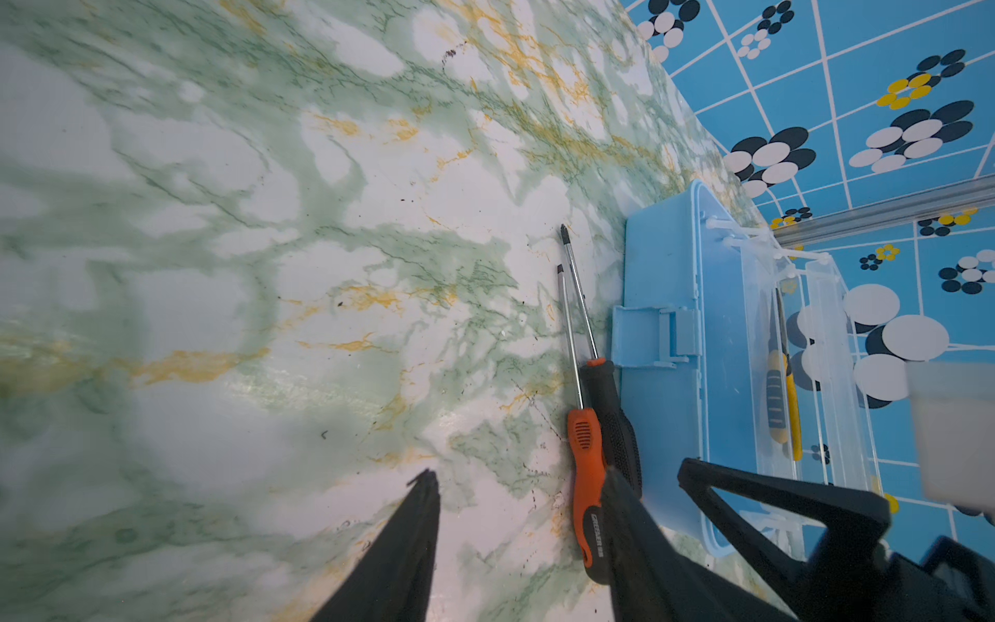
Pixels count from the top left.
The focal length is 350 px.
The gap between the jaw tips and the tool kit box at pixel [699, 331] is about twenty centimetres.
